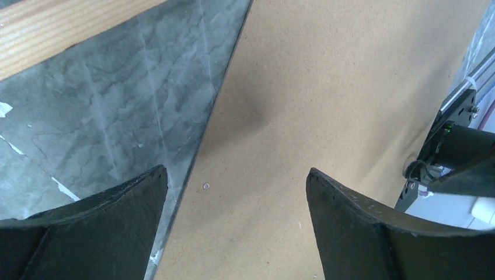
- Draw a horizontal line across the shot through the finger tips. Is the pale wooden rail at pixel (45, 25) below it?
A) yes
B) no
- B
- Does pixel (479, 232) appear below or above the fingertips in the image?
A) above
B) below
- B
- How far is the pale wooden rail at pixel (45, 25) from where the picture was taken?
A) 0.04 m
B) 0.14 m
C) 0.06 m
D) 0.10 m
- D
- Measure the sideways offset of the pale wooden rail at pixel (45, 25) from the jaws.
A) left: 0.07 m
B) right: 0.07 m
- A
